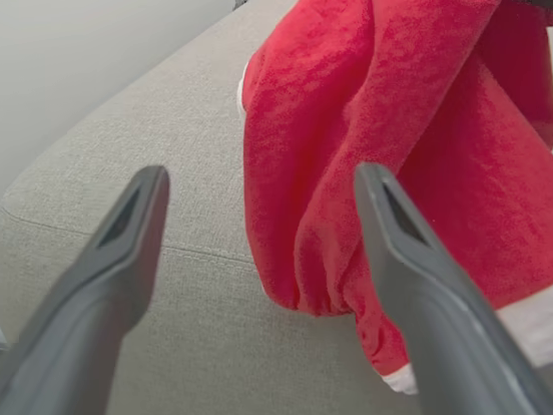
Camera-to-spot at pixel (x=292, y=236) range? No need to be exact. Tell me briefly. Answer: 23 cm, roughly.
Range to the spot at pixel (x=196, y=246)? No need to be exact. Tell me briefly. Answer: 36 cm, roughly.
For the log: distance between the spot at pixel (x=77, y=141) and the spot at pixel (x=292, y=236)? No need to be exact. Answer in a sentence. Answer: The distance is about 35 cm.
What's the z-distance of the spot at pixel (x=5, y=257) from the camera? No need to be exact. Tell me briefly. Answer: Maybe 44 cm.
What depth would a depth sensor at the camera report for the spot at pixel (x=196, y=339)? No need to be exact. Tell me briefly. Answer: Close to 37 cm.
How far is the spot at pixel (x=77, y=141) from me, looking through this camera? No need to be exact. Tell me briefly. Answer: 49 cm.
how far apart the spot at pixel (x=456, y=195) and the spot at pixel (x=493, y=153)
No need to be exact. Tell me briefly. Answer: Roughly 2 cm.
